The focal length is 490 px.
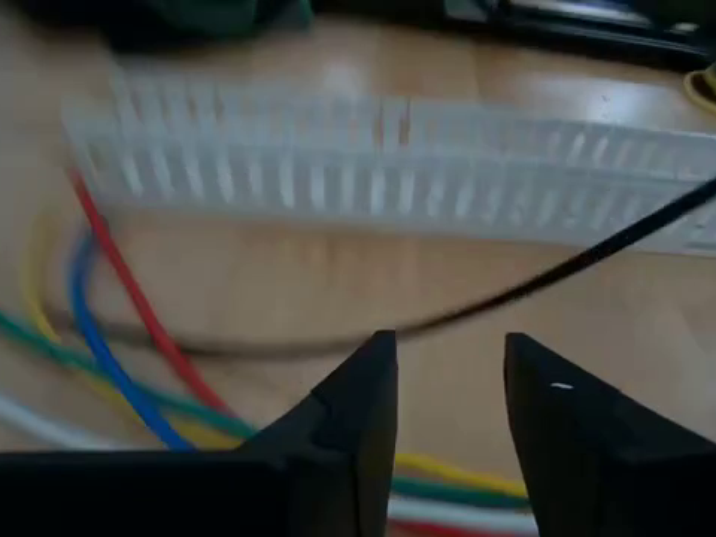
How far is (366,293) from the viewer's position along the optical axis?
0.227m

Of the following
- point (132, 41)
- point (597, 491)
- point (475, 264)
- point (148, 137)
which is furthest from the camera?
point (132, 41)

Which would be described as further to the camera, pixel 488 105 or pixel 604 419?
pixel 488 105

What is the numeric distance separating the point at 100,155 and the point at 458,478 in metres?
0.200

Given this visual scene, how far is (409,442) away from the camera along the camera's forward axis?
0.176m

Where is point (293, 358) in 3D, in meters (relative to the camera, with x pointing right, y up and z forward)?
(-0.026, -0.037, 0.200)

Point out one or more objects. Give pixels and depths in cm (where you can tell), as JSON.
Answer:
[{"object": "cables", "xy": [100, 346]}, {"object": "white perforated duct", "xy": [439, 164], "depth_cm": 22.1}, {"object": "thin dark strip", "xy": [625, 239]}]

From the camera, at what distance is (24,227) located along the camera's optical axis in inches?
9.07

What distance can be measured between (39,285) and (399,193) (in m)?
0.158

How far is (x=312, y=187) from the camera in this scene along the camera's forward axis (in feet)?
0.760

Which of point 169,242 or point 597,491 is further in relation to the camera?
point 169,242

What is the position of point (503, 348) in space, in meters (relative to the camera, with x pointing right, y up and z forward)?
(0.064, -0.035, 0.208)

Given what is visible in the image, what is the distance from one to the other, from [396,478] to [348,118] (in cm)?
17.5

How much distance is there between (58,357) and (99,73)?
0.231 m

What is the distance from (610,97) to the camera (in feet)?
1.296

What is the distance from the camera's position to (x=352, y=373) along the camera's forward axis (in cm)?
8.3

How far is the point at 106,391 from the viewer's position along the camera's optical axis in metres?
0.180

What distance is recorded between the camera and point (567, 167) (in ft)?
0.714
